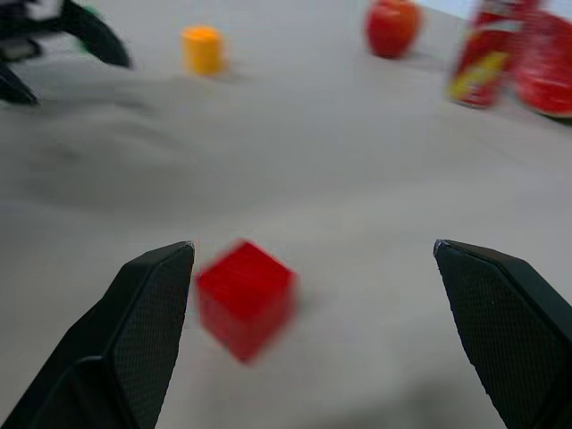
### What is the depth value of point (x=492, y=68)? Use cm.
Around 34.5cm.

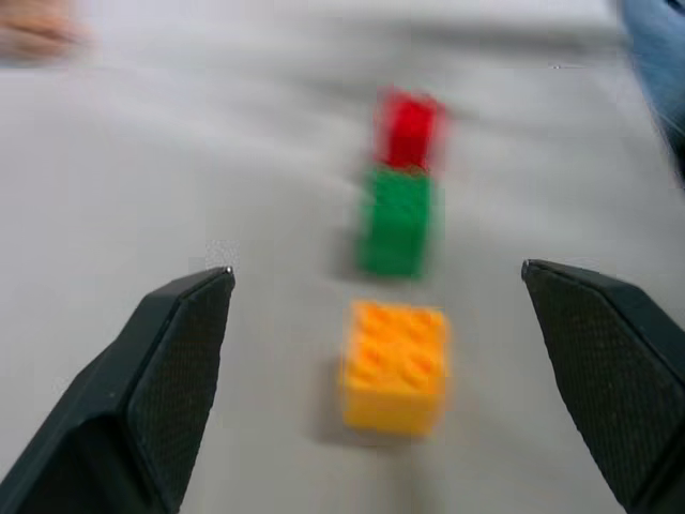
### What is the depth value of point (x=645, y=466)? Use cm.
Around 6.2cm.

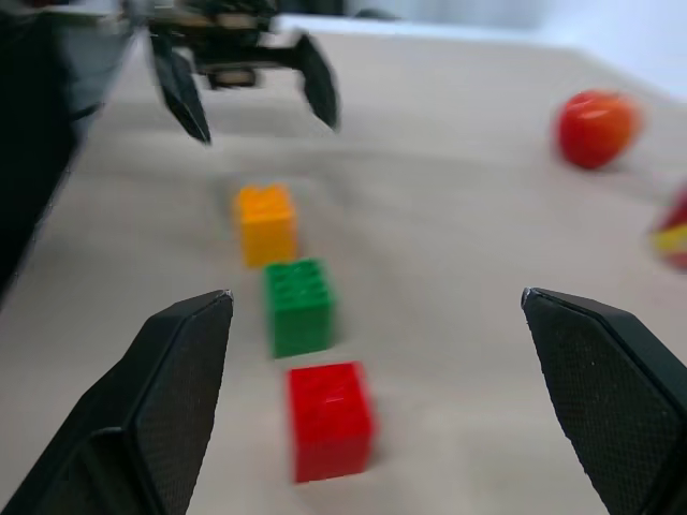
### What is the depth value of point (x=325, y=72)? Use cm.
Around 25.9cm.

